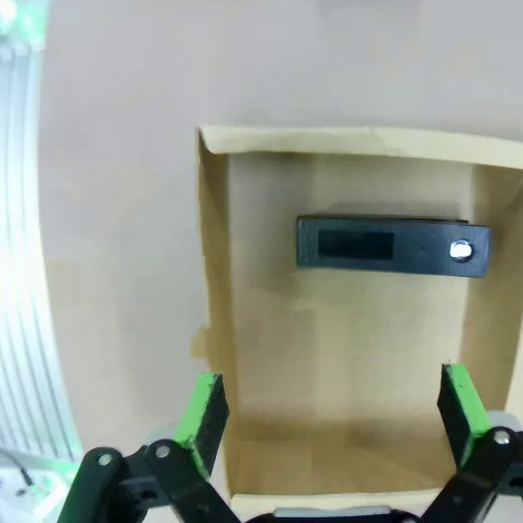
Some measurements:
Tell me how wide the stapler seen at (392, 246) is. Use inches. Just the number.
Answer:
1.4
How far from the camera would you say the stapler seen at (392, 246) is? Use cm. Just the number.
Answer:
25.5
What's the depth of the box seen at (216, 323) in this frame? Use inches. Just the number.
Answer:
9.5
